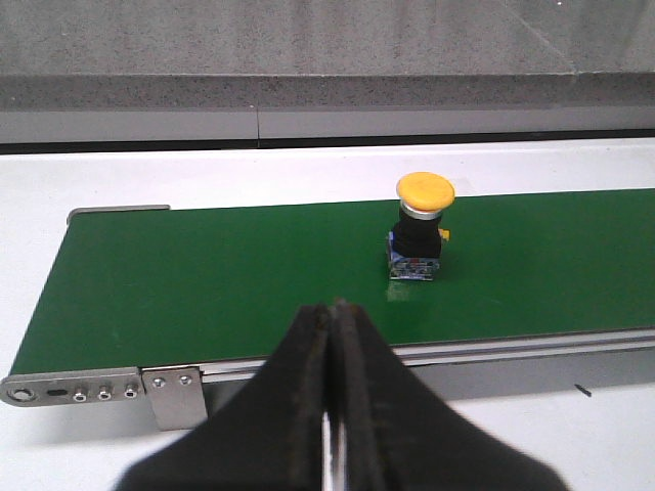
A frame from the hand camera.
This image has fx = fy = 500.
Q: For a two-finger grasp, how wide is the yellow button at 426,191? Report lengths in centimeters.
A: 3.5cm
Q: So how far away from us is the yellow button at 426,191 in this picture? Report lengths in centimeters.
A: 31.9cm
